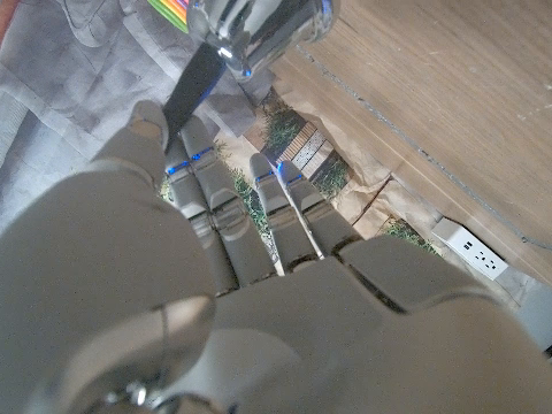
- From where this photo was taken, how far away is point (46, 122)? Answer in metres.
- approx. 0.633 metres
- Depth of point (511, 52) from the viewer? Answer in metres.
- approx. 0.148 metres
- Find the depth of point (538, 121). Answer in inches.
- approx. 7.0 inches
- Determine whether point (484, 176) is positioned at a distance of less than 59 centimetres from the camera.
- yes
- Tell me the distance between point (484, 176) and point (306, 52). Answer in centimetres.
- approx. 25.1 centimetres
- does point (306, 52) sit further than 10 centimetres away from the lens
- yes
